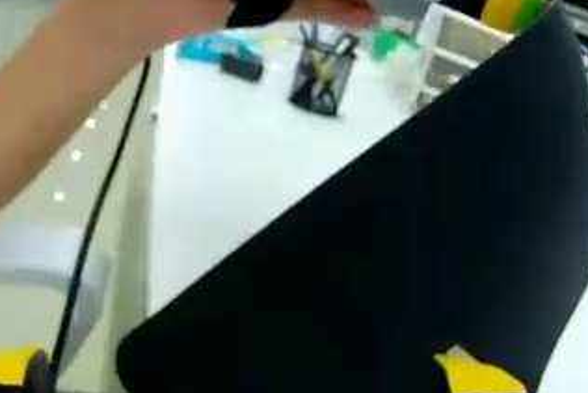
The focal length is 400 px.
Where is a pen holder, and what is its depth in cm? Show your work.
Pixel: (320, 73)
Endpoints: (298, 65), (346, 80)
Span in pixels = sqrt((346 - 298)^2 + (80 - 65)^2) = 50 px
Actual span ≈ 7.4 cm
Distance = focal length * actual span / span in pixels = 400 * 7.4 / 50 = 59.2 cm
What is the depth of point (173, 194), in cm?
29.9
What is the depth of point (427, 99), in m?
0.61
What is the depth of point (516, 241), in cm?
11.6
